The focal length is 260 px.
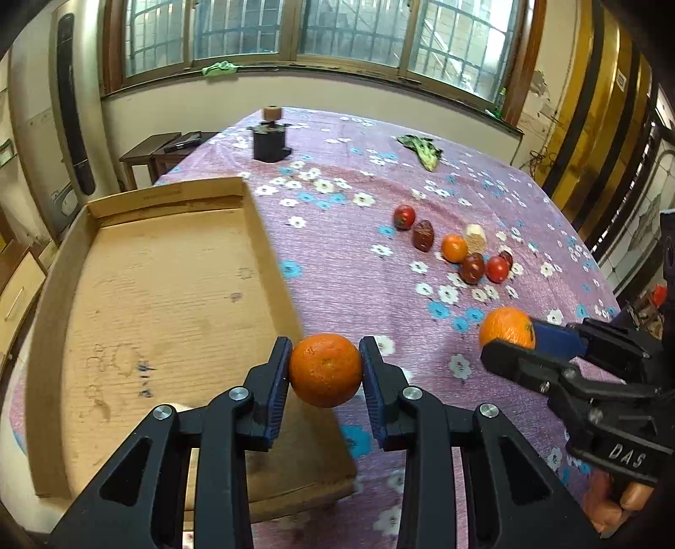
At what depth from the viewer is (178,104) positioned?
1133 mm

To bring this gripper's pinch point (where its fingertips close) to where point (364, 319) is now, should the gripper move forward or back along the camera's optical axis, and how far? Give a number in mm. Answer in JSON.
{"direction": "forward", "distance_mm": 81}

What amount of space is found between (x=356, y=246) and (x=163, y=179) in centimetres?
29.9

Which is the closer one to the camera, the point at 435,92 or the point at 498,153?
the point at 435,92

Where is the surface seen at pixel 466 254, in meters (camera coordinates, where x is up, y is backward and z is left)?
(0.026, -0.266, -0.162)

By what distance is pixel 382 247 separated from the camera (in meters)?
0.278

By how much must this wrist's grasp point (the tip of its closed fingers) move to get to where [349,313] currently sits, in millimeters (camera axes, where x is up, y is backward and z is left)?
(5, -84, -21)

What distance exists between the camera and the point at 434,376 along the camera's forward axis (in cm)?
18.1

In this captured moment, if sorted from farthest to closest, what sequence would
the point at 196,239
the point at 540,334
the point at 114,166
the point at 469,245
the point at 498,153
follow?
the point at 114,166, the point at 498,153, the point at 469,245, the point at 196,239, the point at 540,334

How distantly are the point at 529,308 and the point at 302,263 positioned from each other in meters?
0.276

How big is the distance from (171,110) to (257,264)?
1634 mm

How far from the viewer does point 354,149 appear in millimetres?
465

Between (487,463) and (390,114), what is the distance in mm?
1472

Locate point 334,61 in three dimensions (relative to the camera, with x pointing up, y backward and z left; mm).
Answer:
(1168, -1053, -51)

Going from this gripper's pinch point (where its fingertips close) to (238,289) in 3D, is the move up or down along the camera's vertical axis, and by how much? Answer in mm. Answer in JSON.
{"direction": "up", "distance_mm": 24}

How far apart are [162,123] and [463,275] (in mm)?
1820

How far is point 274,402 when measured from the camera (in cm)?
7.9

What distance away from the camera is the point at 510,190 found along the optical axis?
492 millimetres

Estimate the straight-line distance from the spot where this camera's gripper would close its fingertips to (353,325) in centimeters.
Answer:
8.0

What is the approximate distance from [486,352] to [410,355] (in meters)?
0.090

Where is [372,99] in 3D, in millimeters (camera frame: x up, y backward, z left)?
(924, -1112, -249)

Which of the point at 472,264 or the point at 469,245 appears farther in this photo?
the point at 469,245

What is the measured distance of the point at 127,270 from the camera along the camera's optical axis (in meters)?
0.195

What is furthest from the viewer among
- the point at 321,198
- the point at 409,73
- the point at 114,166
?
the point at 114,166

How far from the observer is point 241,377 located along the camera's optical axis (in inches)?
6.30

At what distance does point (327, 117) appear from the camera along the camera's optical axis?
2.020 feet

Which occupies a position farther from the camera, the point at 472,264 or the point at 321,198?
the point at 321,198
